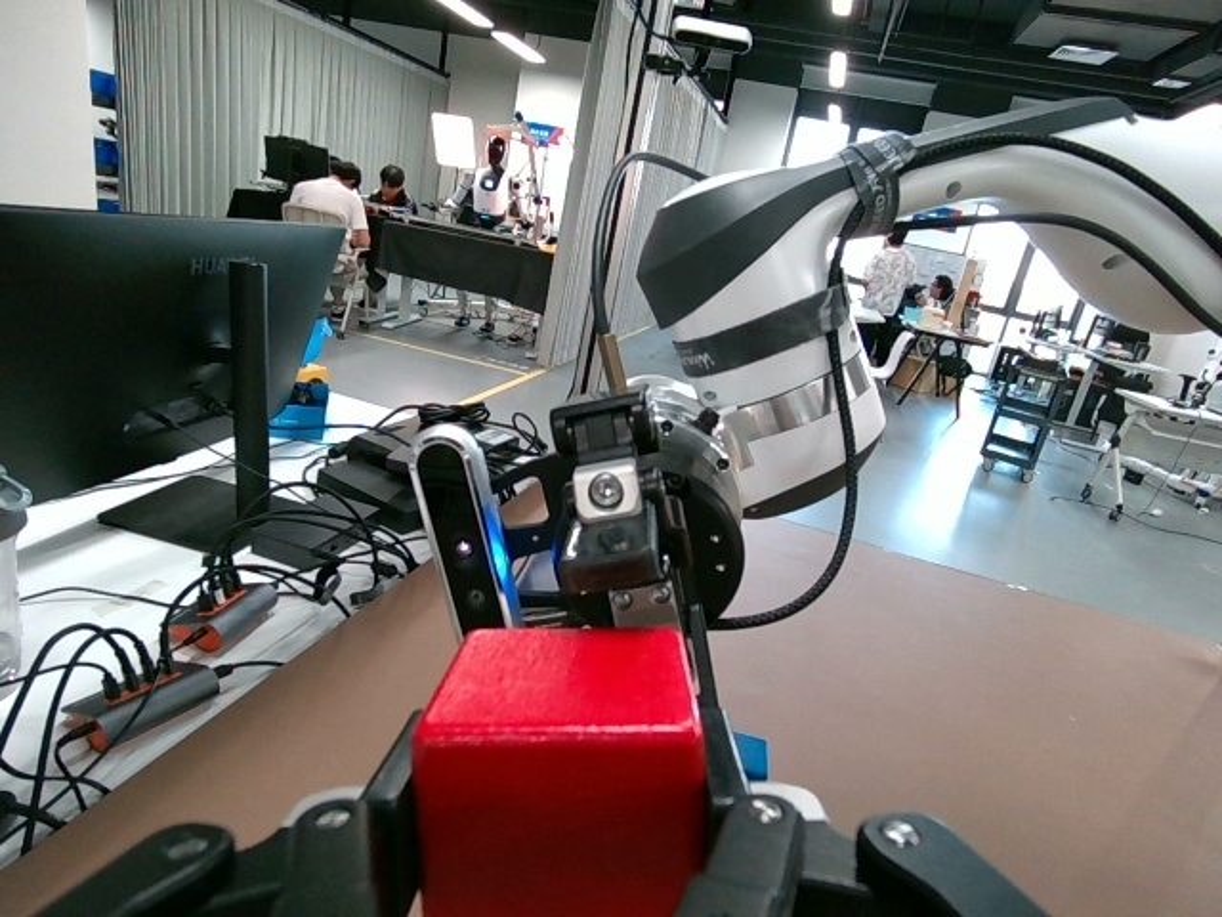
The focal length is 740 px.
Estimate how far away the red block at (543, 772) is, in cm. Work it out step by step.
Real span ≈ 4.9 cm
Endpoints: (415, 772), (703, 772)
Span in the image = 703 − 415 = 288 px
Depth = focal length × real span ÷ span in the image = 740 × 4.9 ÷ 288 = 12.6 cm
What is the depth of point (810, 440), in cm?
39.5
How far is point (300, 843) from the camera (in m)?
0.109
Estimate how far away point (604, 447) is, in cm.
26.3
